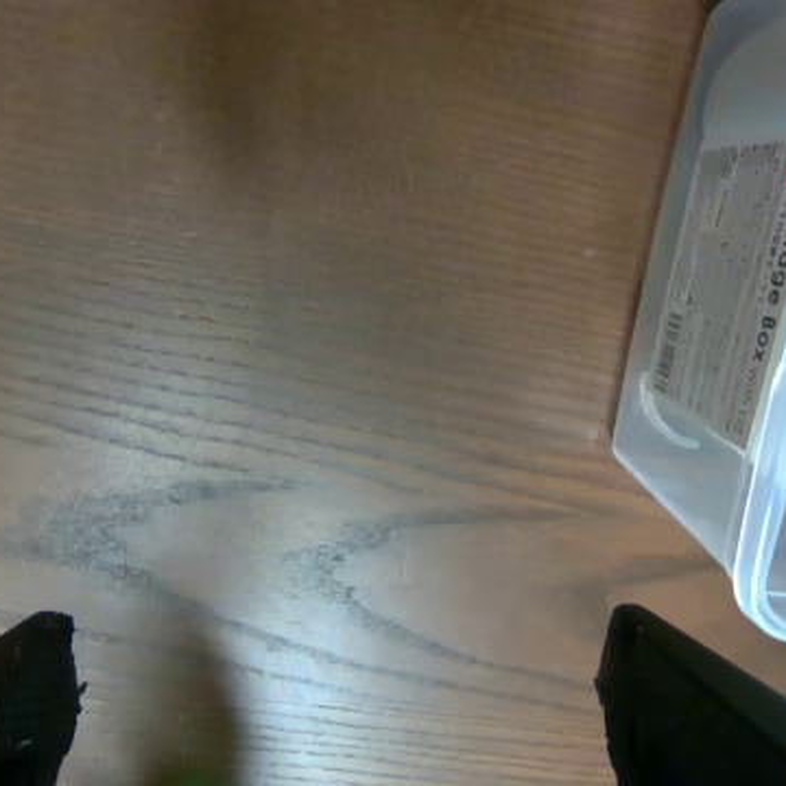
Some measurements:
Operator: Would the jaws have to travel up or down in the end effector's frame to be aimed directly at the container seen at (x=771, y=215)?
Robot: up
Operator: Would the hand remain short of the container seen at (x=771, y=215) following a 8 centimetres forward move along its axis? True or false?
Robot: true
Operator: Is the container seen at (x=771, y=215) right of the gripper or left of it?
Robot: right
